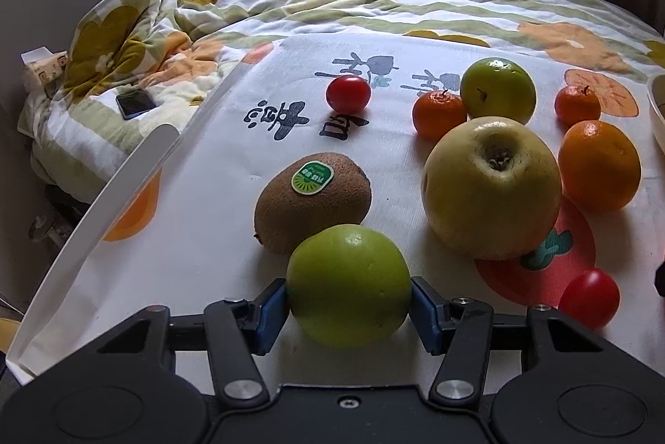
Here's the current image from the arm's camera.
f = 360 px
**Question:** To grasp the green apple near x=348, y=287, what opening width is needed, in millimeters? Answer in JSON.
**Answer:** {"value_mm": 46}

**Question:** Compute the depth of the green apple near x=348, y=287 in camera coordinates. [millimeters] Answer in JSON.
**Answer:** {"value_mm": 122}

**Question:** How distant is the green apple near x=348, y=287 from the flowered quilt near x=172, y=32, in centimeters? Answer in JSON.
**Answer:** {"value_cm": 96.3}

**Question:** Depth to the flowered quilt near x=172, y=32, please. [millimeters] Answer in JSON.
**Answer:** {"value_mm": 801}

